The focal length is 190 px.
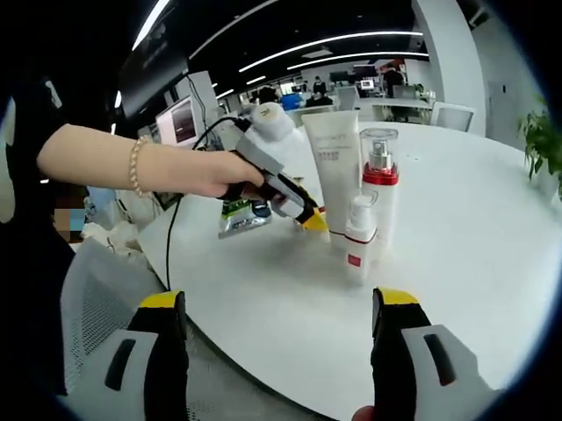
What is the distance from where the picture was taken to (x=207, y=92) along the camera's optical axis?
378.4 centimetres

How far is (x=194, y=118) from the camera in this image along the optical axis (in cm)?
65.7

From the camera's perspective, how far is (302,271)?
25.1 centimetres

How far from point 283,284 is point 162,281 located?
0.813 ft

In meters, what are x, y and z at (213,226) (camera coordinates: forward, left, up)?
(0.411, 0.149, -0.036)

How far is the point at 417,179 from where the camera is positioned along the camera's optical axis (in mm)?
346

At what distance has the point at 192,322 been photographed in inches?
8.63

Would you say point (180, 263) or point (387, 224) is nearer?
point (387, 224)

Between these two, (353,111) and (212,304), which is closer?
(353,111)

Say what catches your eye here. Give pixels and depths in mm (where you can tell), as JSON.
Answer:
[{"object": "white mesh chair", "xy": [97, 289]}, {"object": "red-collared pump bottle", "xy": [379, 175], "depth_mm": 158}, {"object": "small bottle", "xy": [360, 235], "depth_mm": 157}, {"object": "tube", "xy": [334, 162], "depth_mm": 191}]

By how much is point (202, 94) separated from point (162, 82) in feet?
14.023

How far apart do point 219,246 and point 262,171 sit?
0.628 ft

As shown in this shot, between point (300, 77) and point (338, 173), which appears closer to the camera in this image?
point (338, 173)

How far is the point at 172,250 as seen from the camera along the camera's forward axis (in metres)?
0.375

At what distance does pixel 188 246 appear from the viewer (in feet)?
1.220

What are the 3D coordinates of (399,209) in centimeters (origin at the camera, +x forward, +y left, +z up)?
(29.2, -22.3, 0.4)

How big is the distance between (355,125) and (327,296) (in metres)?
0.197

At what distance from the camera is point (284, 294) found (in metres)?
0.227
